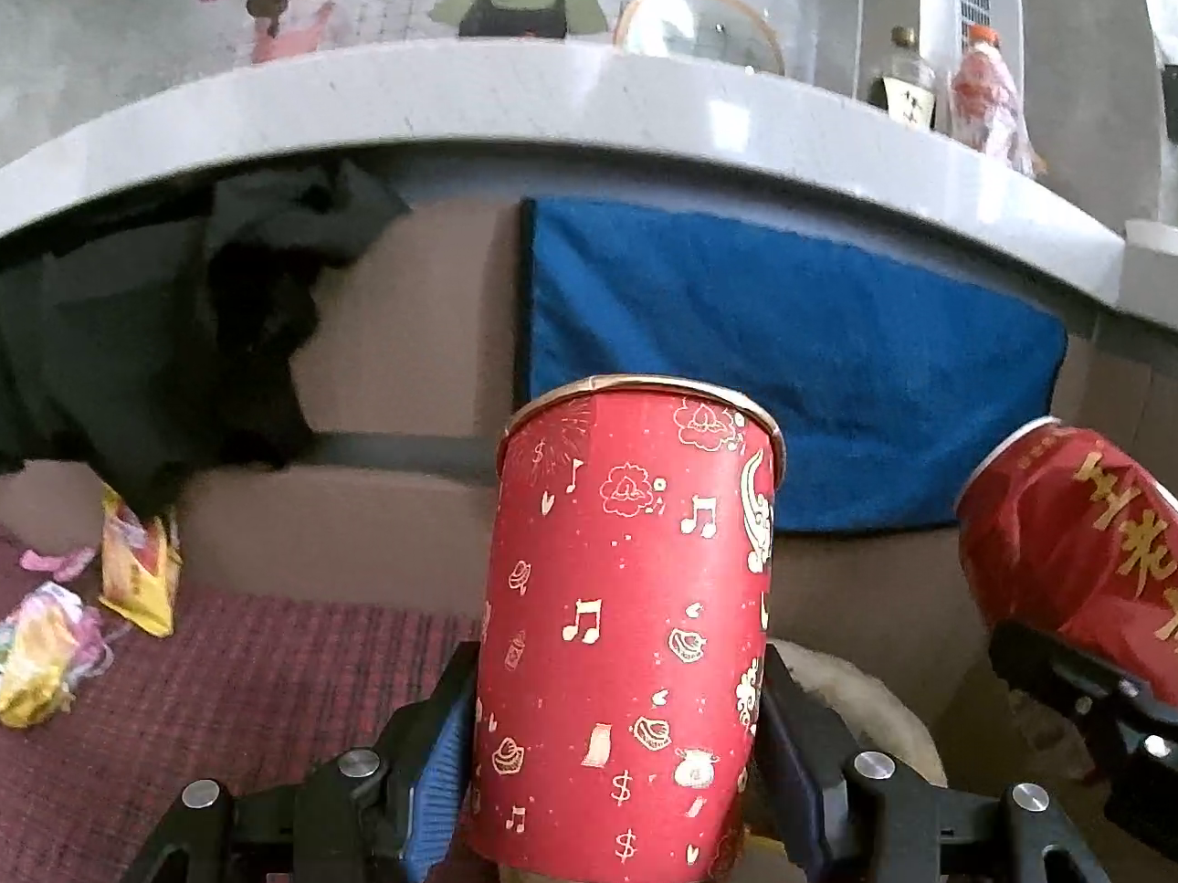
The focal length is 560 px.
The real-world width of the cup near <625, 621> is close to 51 mm.
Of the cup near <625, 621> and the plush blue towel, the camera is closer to the cup.
